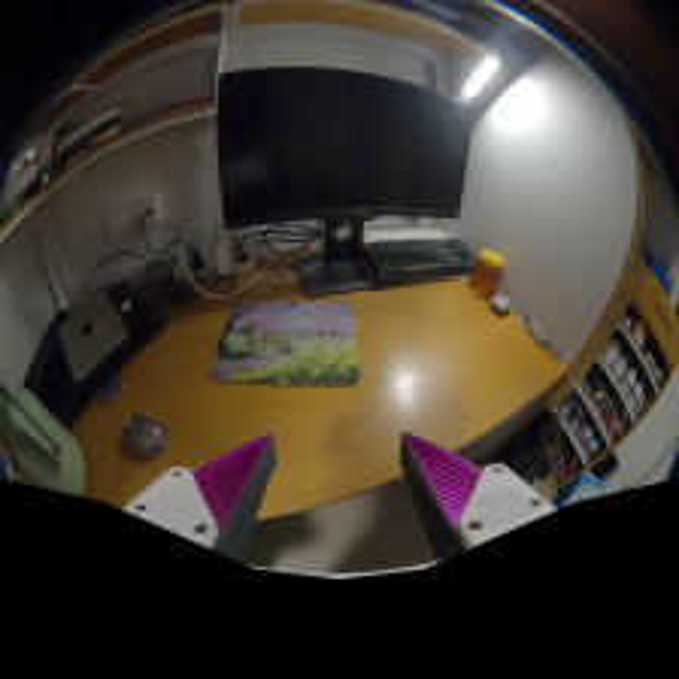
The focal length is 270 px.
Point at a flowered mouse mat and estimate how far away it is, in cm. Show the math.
Location: (292, 341)
Opposite edges: (219, 344), (356, 344)
Span in the image = 356 - 219 = 137 px
True span: about 26.3 cm
Depth = focal length * true span / span in the image = 270 * 26.3 / 137 = 51.8 cm
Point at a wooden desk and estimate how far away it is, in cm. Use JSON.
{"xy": [425, 365], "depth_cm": 47.7}
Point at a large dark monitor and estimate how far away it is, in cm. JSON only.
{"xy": [341, 140], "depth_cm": 38.5}
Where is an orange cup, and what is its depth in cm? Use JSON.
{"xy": [489, 274], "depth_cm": 60.7}
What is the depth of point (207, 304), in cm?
55.8
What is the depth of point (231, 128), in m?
0.31
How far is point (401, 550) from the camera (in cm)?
82.5
